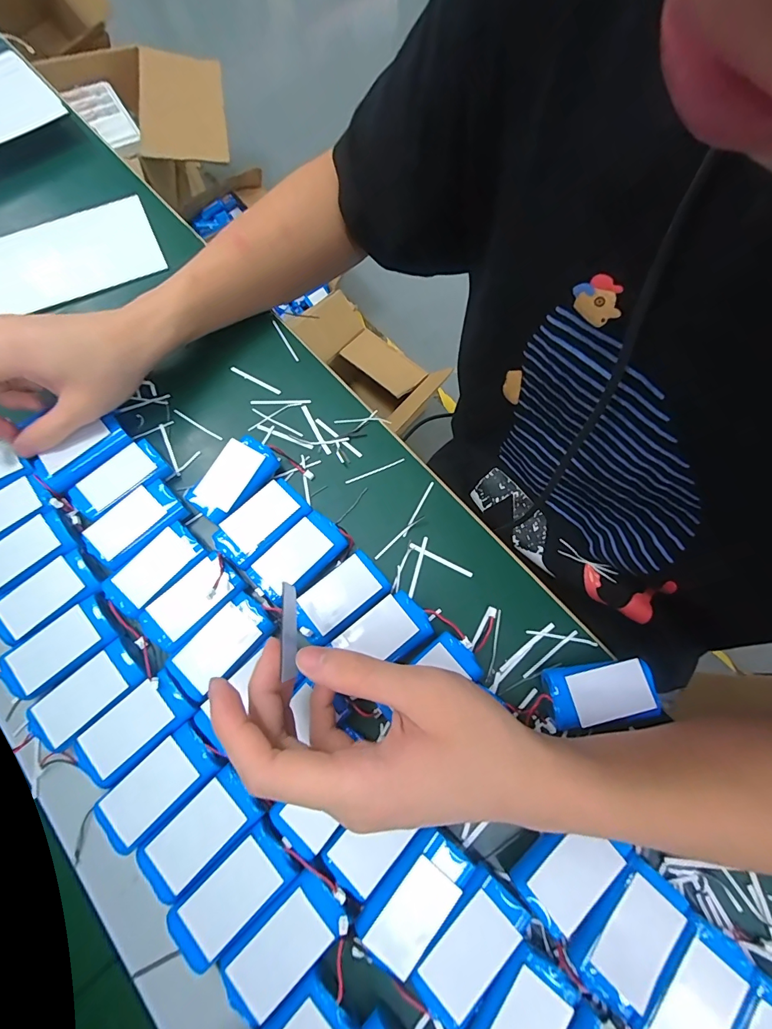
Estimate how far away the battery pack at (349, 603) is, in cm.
28.9
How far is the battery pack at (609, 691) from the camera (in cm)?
27.2
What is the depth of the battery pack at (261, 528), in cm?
30.7
